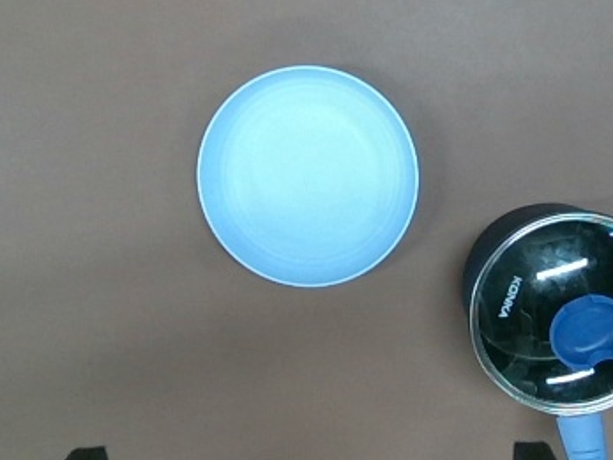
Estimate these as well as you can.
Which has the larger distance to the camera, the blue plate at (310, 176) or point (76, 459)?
the blue plate at (310, 176)

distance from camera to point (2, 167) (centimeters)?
67.0 centimeters

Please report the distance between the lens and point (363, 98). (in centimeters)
62.0 centimeters

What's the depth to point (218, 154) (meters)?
0.638 meters

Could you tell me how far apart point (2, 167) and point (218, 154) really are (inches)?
8.3 inches

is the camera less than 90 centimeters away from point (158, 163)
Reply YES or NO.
YES

